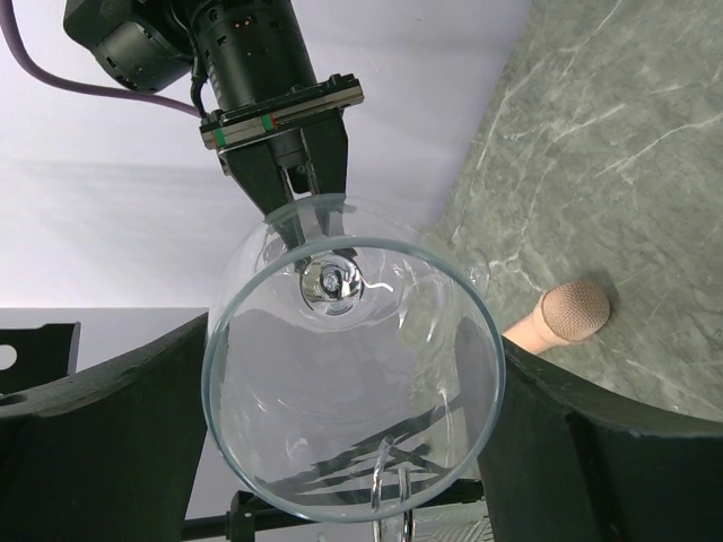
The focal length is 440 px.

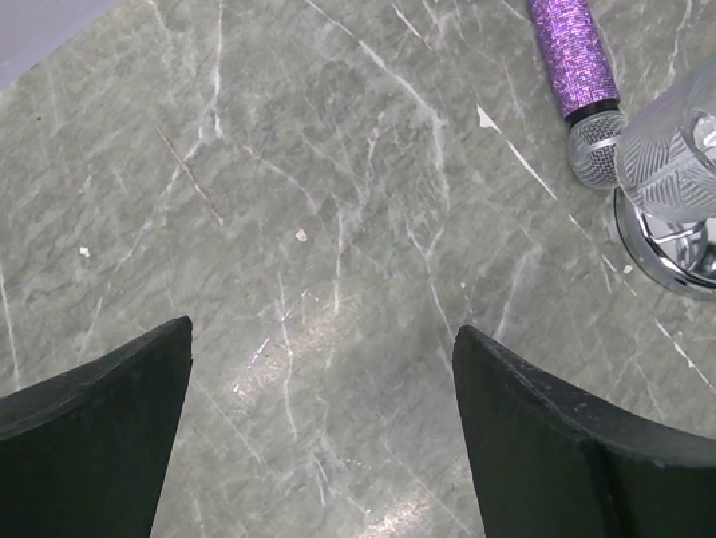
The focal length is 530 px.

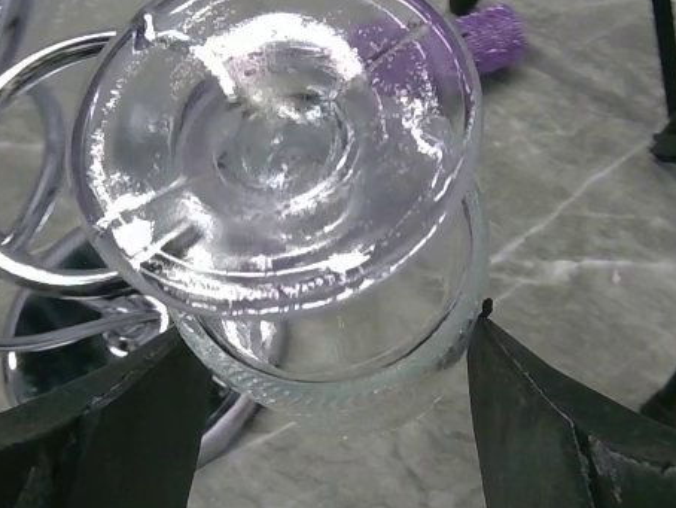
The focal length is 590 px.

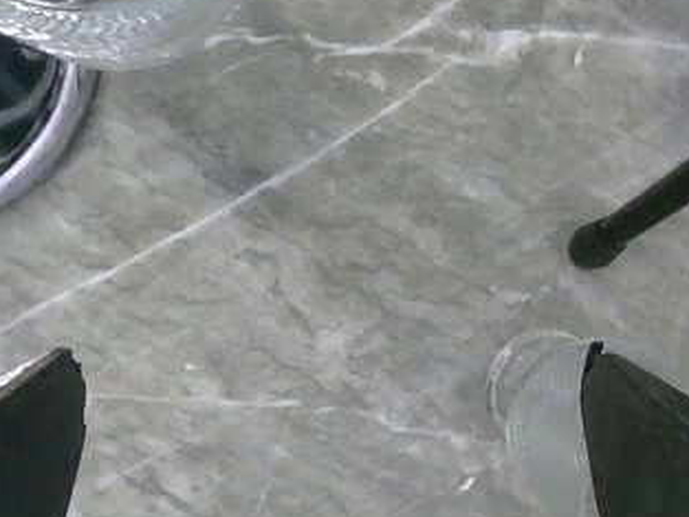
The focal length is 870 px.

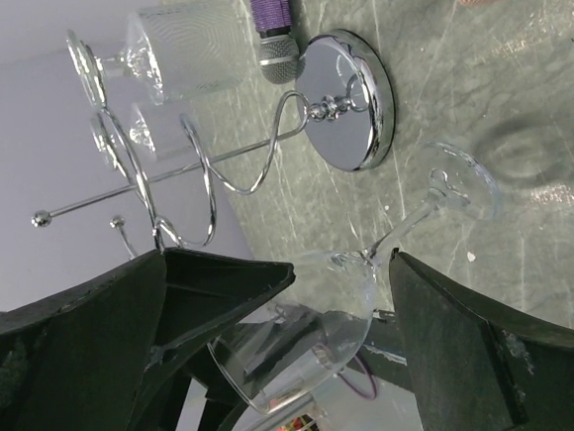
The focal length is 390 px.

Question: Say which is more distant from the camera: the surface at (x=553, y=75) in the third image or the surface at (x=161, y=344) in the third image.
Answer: the surface at (x=553, y=75) in the third image

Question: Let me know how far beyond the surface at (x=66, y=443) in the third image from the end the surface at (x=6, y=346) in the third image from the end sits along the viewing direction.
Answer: 23.5 cm

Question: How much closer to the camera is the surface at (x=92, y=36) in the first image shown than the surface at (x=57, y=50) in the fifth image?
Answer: 64.6 cm

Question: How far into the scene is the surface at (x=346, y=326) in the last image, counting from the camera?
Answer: 22.6 cm

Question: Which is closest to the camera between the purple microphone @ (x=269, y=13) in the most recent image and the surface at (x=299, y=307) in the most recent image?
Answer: the surface at (x=299, y=307) in the most recent image

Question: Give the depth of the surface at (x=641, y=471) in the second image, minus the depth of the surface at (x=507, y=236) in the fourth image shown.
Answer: -30.4 cm

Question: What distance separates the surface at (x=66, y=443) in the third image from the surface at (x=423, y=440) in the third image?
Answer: 24.2 cm

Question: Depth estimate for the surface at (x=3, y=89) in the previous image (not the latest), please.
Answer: 31.3 cm

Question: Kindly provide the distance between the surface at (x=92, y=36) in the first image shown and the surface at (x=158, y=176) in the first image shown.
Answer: 35.5 cm

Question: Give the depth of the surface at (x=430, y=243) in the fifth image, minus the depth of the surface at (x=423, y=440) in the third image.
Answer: 8.9 cm

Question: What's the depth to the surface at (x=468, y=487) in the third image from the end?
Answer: 28.5 cm

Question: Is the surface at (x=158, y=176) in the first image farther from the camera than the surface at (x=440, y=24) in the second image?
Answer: yes

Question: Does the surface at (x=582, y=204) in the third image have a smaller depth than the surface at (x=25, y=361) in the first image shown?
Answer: yes

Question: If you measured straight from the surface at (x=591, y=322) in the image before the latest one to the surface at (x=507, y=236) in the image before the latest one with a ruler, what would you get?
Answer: 5.4 cm

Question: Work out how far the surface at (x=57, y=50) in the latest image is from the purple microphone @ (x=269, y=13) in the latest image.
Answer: 72.8 cm

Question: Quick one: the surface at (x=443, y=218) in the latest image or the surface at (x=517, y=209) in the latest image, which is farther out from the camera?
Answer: the surface at (x=443, y=218) in the latest image

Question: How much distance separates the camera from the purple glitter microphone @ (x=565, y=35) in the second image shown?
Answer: 40.0 cm

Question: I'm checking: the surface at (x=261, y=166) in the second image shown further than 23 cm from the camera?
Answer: yes

